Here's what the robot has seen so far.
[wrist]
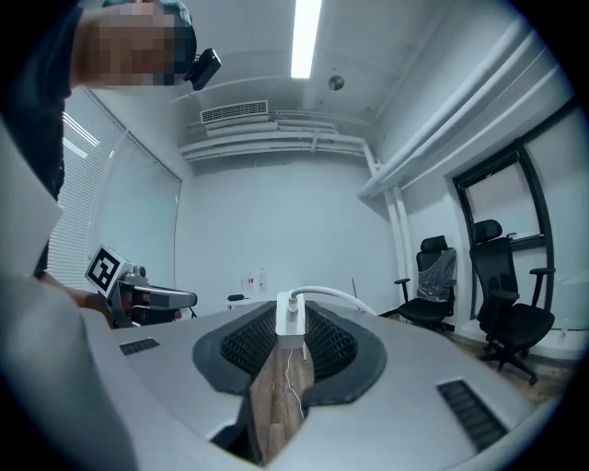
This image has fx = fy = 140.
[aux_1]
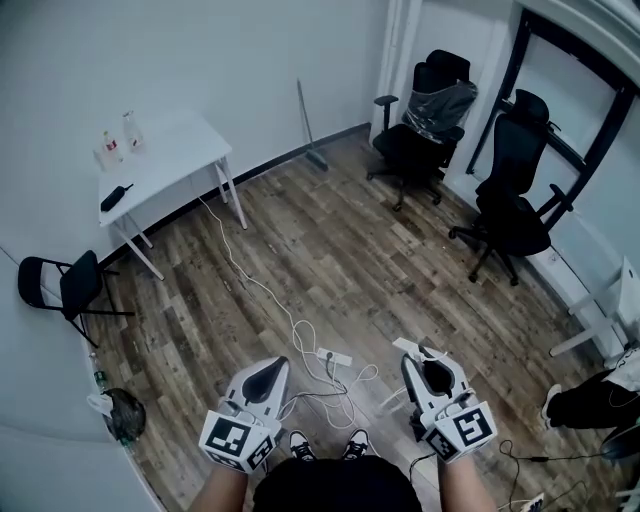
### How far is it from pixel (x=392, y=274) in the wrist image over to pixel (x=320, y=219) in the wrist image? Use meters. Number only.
1.56

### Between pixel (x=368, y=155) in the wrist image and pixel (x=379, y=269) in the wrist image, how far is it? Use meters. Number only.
1.79

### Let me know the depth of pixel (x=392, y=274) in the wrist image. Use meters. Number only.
2.00

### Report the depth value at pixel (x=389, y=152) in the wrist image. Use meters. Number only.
1.71

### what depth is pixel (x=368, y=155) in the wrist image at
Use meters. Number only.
1.81

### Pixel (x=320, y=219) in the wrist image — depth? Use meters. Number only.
2.07

